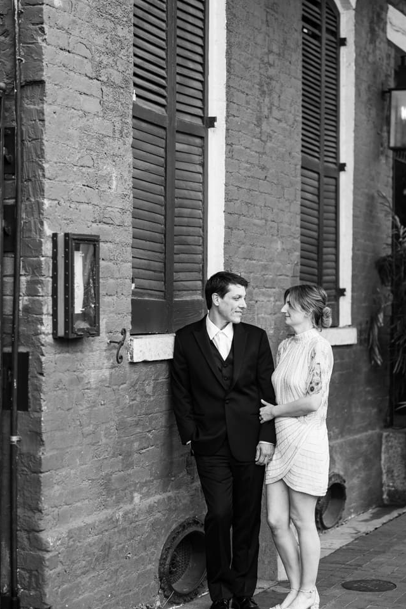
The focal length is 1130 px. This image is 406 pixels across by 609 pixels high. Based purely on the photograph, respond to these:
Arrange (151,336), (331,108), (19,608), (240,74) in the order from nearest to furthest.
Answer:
(19,608), (151,336), (240,74), (331,108)

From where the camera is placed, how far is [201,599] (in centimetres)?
685

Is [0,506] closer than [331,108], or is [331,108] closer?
[0,506]

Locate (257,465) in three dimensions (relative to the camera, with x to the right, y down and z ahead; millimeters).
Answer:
(314, 925, 6505)

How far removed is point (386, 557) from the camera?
8.03 m

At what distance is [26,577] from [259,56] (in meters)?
4.04

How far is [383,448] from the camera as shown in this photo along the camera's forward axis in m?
10.3

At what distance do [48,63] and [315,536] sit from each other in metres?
3.02

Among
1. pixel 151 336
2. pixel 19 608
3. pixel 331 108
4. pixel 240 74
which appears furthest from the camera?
pixel 331 108

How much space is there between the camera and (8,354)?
17.7 ft

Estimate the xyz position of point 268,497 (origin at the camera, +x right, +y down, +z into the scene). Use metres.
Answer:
(0.38, 1.11, 6.54)

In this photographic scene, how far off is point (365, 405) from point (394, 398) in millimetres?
809

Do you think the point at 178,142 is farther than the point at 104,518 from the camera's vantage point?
Yes

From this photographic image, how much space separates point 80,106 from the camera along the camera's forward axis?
5.67 m

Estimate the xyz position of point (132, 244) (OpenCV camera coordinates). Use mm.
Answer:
(-396, -336, 6379)

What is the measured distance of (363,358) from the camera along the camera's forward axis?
32.8 ft

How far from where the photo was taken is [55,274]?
5445mm

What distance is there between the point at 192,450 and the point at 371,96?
15.9 ft

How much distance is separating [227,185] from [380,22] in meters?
3.88

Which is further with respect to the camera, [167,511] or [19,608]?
[167,511]

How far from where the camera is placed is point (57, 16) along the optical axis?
5465 millimetres

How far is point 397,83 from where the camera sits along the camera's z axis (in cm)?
1039

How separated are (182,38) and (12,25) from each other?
174 cm
